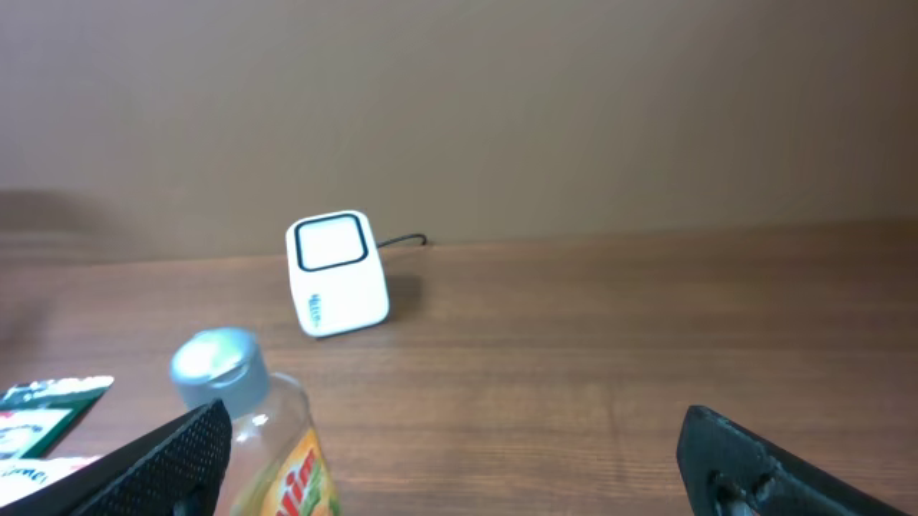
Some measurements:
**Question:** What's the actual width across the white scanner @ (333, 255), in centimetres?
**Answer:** 8.7 centimetres.

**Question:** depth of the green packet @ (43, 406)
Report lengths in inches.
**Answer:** 15.7 inches.

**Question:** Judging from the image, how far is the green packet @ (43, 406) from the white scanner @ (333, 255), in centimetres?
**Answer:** 27.6 centimetres.

